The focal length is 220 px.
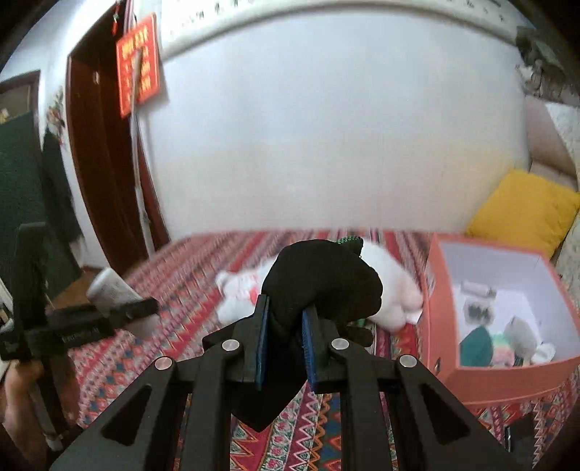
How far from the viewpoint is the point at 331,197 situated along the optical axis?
2.403 ft

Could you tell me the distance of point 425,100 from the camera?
47.6 cm

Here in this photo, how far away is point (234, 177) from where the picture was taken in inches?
31.46

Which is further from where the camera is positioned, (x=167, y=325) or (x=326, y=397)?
(x=167, y=325)

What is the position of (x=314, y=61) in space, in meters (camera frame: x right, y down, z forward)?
(0.094, -0.573, 0.517)

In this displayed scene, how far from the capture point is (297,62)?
20.89 inches

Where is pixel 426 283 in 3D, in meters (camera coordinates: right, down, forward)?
(0.290, 0.077, 0.386)

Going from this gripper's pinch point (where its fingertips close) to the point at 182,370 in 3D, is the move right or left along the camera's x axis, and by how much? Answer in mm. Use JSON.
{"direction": "left", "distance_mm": 39}

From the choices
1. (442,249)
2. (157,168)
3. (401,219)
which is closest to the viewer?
(442,249)

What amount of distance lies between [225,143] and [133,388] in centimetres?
82.9

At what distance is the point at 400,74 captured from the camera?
1.510ft

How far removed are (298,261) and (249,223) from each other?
0.774 m

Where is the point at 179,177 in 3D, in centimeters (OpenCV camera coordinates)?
(-45.7, -29.7, 86.9)

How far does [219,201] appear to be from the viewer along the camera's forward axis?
2.849 ft

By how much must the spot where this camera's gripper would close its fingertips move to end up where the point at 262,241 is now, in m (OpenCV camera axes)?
(-0.075, -0.050, 0.621)

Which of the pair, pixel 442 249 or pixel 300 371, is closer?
pixel 300 371

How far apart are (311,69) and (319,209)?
1.597 feet

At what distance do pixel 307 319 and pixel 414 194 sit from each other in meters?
0.715

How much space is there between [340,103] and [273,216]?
1.542 feet

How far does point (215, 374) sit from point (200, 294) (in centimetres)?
51.7

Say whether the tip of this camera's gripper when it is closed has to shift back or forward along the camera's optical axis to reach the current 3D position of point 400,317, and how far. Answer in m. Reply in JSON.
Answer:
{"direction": "forward", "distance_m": 0.228}

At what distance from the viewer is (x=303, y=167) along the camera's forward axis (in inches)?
28.00

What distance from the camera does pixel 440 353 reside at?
209mm

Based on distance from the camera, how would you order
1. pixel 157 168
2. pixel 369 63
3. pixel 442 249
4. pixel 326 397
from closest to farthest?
1. pixel 326 397
2. pixel 442 249
3. pixel 369 63
4. pixel 157 168

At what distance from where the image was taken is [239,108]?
66.0cm

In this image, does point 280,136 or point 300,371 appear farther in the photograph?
point 280,136

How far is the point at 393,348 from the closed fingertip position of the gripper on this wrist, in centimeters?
29.9
